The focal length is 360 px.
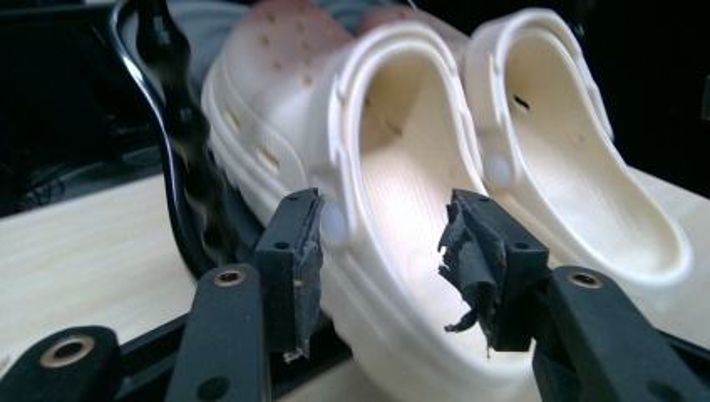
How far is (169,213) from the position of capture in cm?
21.0

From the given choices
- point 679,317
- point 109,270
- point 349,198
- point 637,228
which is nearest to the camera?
point 349,198

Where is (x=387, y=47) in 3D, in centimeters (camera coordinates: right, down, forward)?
(1.5, -7.2, 16.9)

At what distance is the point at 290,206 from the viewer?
9.4cm

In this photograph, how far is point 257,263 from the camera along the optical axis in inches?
2.97

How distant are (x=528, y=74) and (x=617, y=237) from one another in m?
0.107

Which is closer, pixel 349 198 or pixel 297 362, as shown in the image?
pixel 349 198

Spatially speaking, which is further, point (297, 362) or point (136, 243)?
point (136, 243)

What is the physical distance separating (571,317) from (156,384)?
71 mm

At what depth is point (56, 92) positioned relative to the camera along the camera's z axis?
56.38 inches

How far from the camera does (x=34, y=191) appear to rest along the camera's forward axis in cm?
141.4

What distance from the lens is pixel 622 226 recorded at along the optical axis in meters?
0.209

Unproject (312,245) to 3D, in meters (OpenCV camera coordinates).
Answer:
(-0.010, 0.010, 0.082)

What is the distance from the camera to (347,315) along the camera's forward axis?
15.7 centimetres

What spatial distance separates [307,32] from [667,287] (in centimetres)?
23.5

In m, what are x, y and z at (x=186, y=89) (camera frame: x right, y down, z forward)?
(-0.059, -0.039, 0.127)

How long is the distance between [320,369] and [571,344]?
23.7 cm

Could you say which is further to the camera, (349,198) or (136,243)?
(136,243)

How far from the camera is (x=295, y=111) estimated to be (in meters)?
0.183

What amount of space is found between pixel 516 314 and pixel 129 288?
0.354 meters

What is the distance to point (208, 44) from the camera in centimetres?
29.1

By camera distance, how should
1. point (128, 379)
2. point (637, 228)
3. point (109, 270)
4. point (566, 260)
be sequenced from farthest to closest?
point (109, 270) → point (637, 228) → point (566, 260) → point (128, 379)

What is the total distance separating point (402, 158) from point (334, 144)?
2.99 inches
